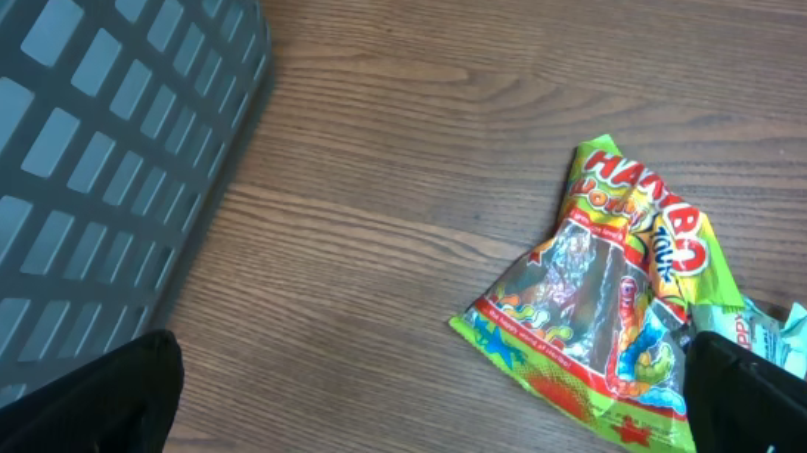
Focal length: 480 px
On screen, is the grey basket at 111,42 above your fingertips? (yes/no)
yes
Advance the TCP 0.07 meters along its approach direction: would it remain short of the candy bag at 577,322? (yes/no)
yes
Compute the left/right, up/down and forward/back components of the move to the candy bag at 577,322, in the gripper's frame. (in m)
right: 0.084 meters / down: 0.112 meters / forward: 0.136 meters
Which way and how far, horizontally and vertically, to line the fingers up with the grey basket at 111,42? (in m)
left: 0.131 meters / up: 0.040 meters
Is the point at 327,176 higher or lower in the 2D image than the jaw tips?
higher
